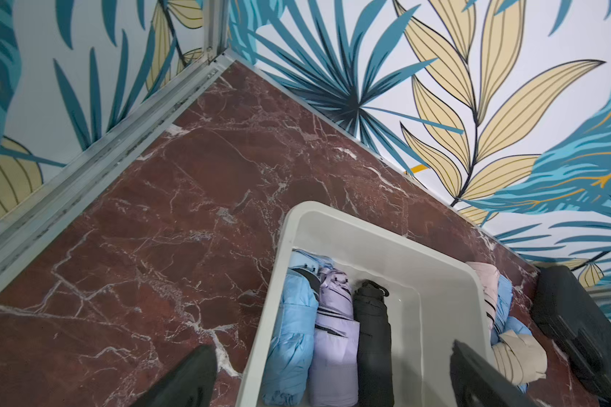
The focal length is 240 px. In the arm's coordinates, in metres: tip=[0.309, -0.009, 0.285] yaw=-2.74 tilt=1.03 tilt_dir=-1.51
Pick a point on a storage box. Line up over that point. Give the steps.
Storage box: pixel (436, 308)
Going straight down, the gripper lands at: (253, 351)
Offset right in the picture ≈ 0.291 m
Offset up in the picture ≈ 0.055 m
Picture right, in the arm's axes = (cos(yaw), sin(yaw)) = (cos(-2.74), sin(-2.74)) = (-0.920, -0.391)
Picture up, in the arm's axes = (-sin(yaw), cos(yaw)) = (0.391, -0.920)
Move = offset right × picture right + offset up × picture up = 0.291 × (-0.920, -0.391) + 0.055 × (0.391, -0.920) = (-0.246, -0.164) m
New position = tip + move = (0.309, -0.009) + (-0.246, -0.164) = (0.063, -0.173) m
Distance to move = √((-0.246)² + (-0.164)²) = 0.296 m
Lined up before the move (within 0.02 m)? 0.296 ≥ 0.02, so no
